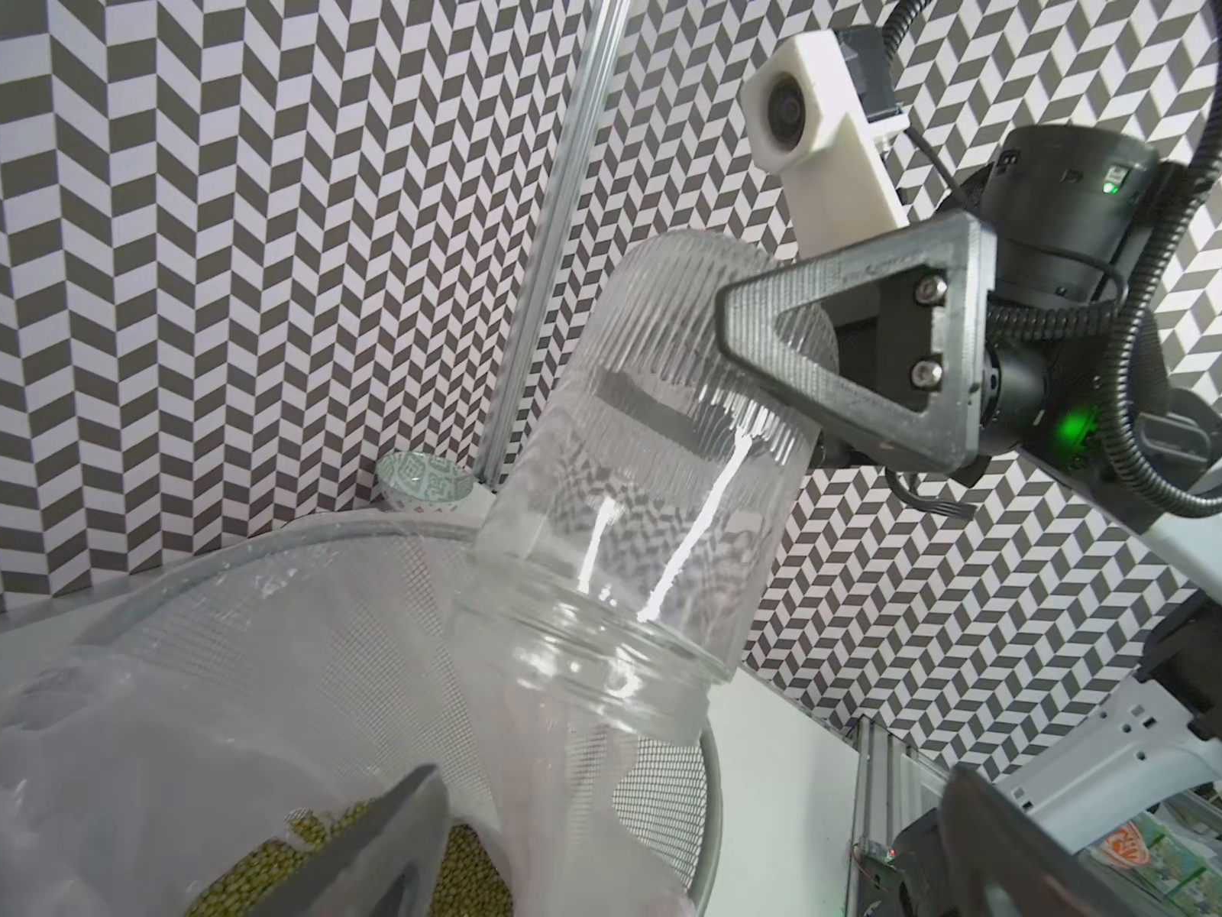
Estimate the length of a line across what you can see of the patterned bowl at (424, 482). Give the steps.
Real size ≈ 12.5 cm
Edge pixels: (378, 480), (474, 483)
Apparent size = sqrt((474 - 378)^2 + (483 - 480)^2) = 96 px
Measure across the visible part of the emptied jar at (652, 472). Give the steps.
Real size ≈ 7.3 cm
Edge pixels: (536, 426), (782, 524)
Apparent size = sqrt((782 - 536)^2 + (524 - 426)^2) = 265 px
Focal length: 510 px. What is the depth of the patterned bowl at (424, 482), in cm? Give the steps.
Depth = focal length * real size / apparent size = 510 * 12.5 / 96 = 66.4 cm
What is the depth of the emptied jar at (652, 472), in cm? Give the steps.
Depth = focal length * real size / apparent size = 510 * 7.3 / 265 = 14.0 cm
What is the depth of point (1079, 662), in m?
0.628
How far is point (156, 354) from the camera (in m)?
0.397
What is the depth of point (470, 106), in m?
0.530
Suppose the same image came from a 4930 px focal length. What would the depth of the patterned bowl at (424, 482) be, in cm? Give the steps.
Depth = focal length * real size / apparent size = 4930 * 12.5 / 96 = 641.9 cm
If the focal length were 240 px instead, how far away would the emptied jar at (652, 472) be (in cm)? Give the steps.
Depth = focal length * real size / apparent size = 240 * 7.3 / 265 = 6.6 cm
